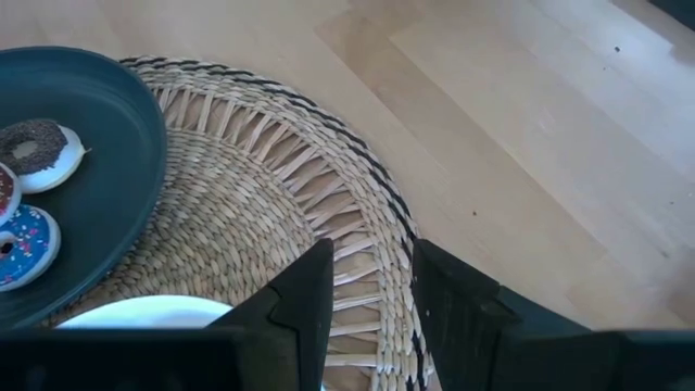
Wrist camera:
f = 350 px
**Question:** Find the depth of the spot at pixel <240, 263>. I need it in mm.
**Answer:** Approximately 215mm.

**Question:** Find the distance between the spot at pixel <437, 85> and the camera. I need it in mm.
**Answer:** 285mm from the camera.

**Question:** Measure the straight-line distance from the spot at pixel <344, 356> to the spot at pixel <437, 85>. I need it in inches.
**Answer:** roughly 8.4in

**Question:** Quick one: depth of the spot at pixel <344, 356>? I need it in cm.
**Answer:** The depth is 19.4cm.

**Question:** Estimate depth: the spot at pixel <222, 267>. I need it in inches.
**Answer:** Looks like 8.4in.

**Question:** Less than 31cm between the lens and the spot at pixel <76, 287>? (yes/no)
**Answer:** Yes

